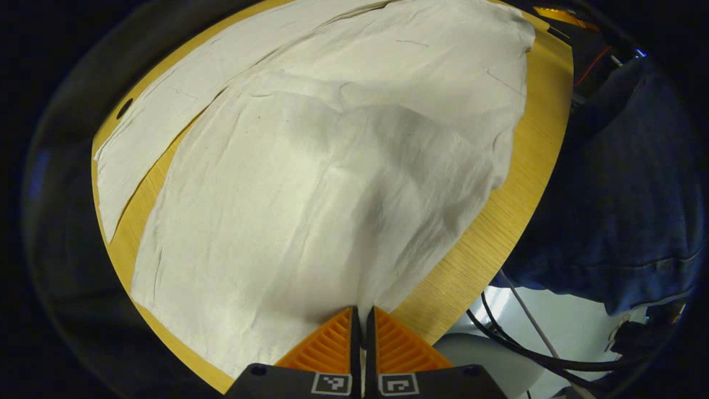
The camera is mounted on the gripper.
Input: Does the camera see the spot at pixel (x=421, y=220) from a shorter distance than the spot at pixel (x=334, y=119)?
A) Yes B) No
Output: A
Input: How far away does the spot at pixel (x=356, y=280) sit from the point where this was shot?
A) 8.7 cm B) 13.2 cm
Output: B
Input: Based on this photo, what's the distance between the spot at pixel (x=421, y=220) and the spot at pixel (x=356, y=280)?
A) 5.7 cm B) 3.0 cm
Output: A
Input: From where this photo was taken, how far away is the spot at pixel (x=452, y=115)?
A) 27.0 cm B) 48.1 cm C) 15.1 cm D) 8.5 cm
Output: C
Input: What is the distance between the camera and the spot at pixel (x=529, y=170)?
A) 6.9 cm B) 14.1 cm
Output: B
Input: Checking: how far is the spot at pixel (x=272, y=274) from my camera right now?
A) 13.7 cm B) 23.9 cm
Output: A
